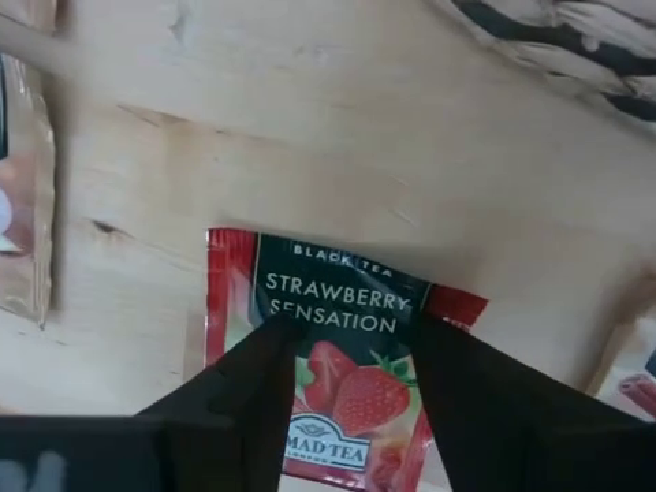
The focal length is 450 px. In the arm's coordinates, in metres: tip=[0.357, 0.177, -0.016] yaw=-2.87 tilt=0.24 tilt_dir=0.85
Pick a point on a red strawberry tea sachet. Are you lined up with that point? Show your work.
Red strawberry tea sachet: at (332, 361)
Spot straight below the gripper: (356, 324)
Gap right in the image ~ -0.004 m
Gap up in the image ~ -0.004 m
Image right, in the arm's axes = (cos(yaw), sin(yaw)) = (cos(-2.87), sin(-2.87)) = (-0.963, -0.268)
Image up, in the arm's axes = (-sin(yaw), cos(yaw)) = (0.268, -0.963)
Move = gap right * image right + gap up * image up = -0.004 * (-0.963, -0.268) + (-0.004) * (0.268, -0.963) = (0.003, 0.005) m
New position = tip + move = (0.357, 0.177) + (0.003, 0.005) = (0.360, 0.182) m
Length of the move = sqrt(0.003**2 + 0.005**2) = 0.006 m
Lined up (within 0.02 m)? 0.006 < 0.02, so yes
